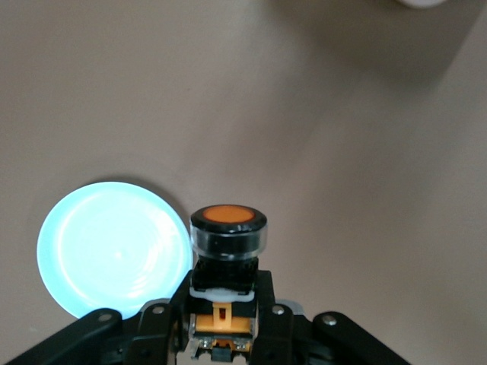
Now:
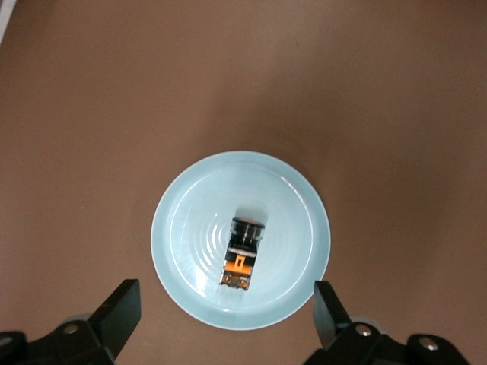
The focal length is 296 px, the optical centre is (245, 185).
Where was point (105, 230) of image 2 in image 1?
[0, 231]
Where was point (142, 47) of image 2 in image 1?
[44, 71]
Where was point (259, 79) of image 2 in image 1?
[150, 117]
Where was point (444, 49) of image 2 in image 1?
[318, 113]
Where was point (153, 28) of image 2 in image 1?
[56, 54]
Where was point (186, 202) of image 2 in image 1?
[74, 217]
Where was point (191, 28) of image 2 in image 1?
[92, 60]
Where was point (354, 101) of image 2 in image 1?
[234, 148]
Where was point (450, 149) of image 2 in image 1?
[310, 200]
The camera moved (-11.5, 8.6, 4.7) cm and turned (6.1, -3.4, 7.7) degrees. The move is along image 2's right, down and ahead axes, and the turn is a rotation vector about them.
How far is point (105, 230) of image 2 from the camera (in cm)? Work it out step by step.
Same point in image 1: (0, 231)
Lens distortion: small
Corrected for the turn = (0, 231) rotated by (-6.1, 3.4, -7.7) degrees = (32, 292)
Parallax in x = 32 − 105 = -73 px
Pixels from centre = 32 − 245 = -213 px
Depth = (focal length × move right − pixels from centre × move ahead) ÷ parallax = (296 × (-11.5) − (-213) × 4.7) ÷ (-73) = (-3404 − (-1001.1)) ÷ (-73) = -2402.9 ÷ (-73) = 32.9 cm
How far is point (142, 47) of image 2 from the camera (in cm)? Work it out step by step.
Same point in image 1: (44, 71)
Lens distortion: small
Corrected for the turn = (44, 71) rotated by (-6.1, 3.4, -7.7) degrees = (64, 134)
Parallax in y = 134 − 47 = 87 px
Pixels from centre = 134 − 185 = -51 px
Depth = (focal length × move down − pixels from centre × move ahead) ÷ parallax = (296 × 8.6 − (-51) × 4.7) ÷ 87 = (2545.6 − (-239.7)) ÷ 87 = 2785.3 ÷ 87 = 32.0 cm
